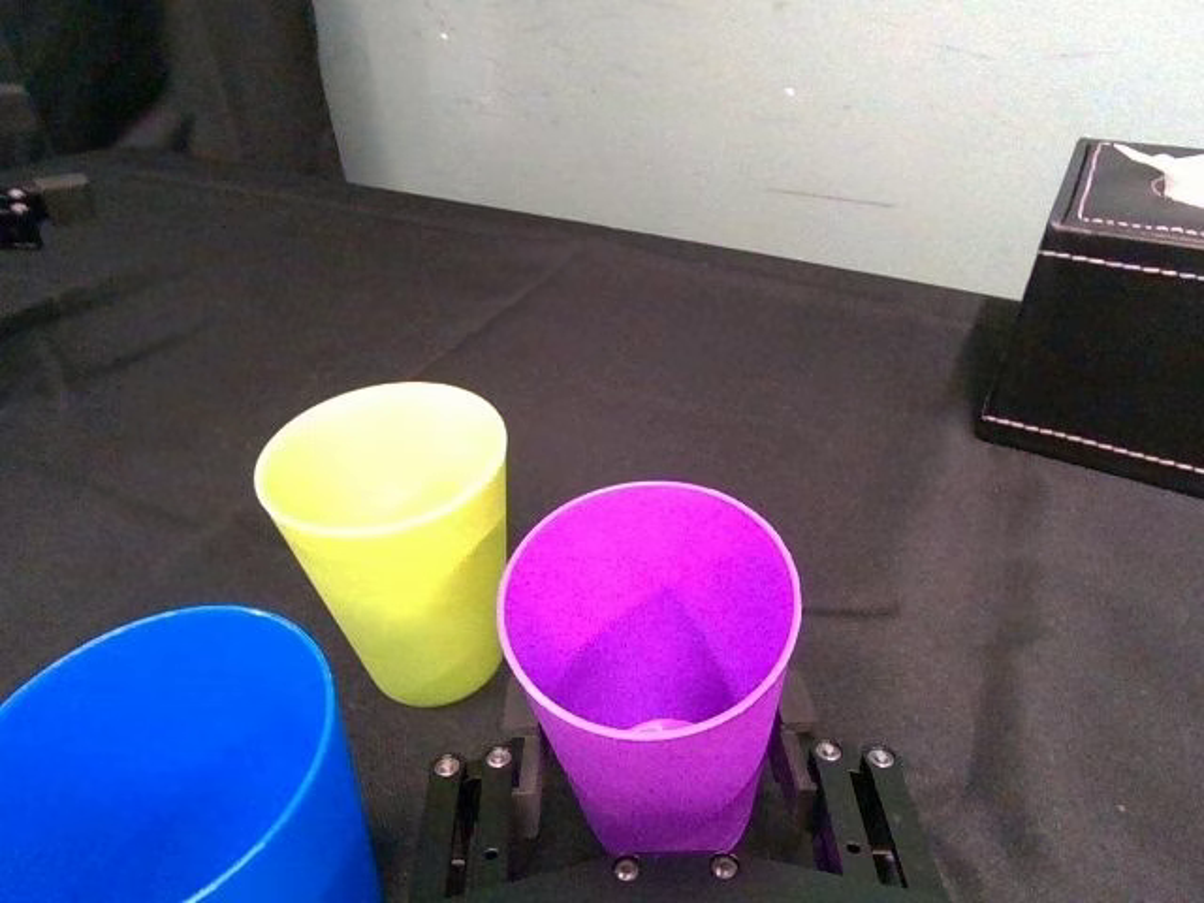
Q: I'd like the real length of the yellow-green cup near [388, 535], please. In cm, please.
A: Best guess, 9.1 centimetres.
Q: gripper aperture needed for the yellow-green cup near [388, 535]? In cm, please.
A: My estimate is 5.5 centimetres.
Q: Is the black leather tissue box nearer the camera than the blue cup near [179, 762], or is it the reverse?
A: The closer one is the blue cup.
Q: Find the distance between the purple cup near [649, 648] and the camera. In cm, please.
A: I'd estimate 18.4 centimetres.
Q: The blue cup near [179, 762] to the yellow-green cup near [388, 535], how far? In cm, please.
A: About 7.1 centimetres, straight-line.
